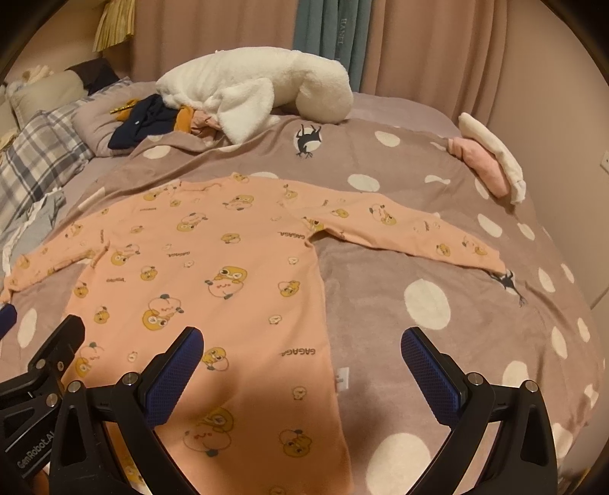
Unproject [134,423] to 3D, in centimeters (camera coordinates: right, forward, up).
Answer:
(-4.7, 4.1, -4.5)

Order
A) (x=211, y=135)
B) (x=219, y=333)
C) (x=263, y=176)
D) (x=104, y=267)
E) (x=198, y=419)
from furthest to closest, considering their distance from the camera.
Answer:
(x=211, y=135), (x=263, y=176), (x=104, y=267), (x=219, y=333), (x=198, y=419)

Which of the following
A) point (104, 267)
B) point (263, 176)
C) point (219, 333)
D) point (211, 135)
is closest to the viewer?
point (219, 333)

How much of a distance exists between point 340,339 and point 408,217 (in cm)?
24.1

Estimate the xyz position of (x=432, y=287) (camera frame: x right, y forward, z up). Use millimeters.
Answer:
(161, 259, -31)

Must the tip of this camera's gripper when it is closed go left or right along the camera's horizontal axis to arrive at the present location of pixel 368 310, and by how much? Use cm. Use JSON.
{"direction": "right", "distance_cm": 6.7}

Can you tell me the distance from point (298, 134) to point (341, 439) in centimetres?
53.8

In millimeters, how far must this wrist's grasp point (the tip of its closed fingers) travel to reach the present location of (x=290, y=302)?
97

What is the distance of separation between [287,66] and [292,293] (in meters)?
0.493

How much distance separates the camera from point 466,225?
1.173ft

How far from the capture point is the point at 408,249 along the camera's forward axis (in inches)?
11.68

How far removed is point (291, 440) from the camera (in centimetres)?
14.2

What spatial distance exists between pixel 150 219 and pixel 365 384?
371mm

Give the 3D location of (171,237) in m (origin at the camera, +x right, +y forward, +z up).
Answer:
(-0.182, 0.285, 0.035)

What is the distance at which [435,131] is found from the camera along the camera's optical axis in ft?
2.236

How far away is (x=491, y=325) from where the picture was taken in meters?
0.222

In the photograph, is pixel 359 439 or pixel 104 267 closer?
pixel 359 439

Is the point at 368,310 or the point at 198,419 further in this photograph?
the point at 368,310

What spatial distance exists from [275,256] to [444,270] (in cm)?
22.7

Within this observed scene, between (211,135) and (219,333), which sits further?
(211,135)

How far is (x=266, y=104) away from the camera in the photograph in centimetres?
41.2

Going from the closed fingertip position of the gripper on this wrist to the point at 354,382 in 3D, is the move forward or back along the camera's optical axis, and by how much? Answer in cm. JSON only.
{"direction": "forward", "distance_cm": 5.3}

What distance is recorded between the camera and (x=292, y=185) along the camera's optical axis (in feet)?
1.264

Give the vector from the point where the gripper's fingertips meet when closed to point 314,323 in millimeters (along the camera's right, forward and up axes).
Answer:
(9, 75, -18)

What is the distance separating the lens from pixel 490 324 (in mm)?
223

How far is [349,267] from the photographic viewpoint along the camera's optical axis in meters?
0.272

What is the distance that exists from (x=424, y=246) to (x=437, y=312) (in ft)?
0.351
